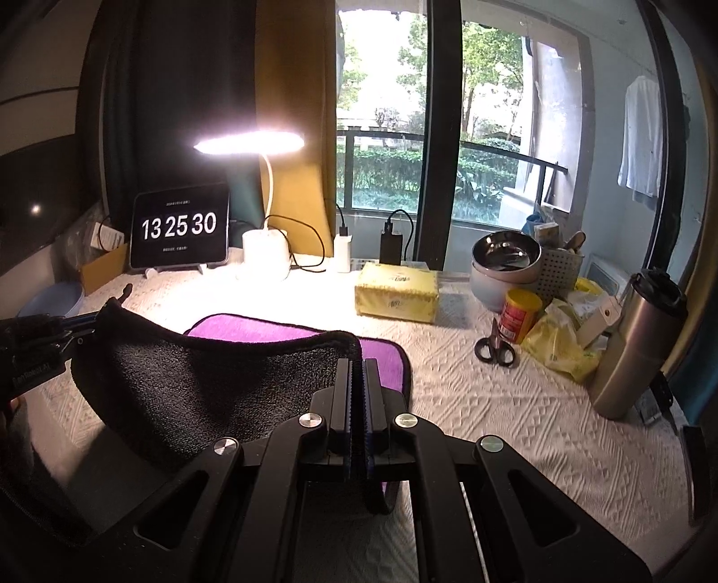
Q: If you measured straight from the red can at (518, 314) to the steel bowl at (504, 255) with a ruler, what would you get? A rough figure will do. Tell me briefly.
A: Straight line: 0.13 meters.
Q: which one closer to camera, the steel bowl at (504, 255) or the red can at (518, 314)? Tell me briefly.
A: Should be the red can.
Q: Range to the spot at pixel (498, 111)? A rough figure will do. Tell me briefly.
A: Around 1.71 meters.
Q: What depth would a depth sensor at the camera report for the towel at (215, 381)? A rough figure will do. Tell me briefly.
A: Roughly 0.16 meters.
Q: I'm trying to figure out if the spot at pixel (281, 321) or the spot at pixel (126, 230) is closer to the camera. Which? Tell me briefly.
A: The spot at pixel (281, 321), by the look of it.
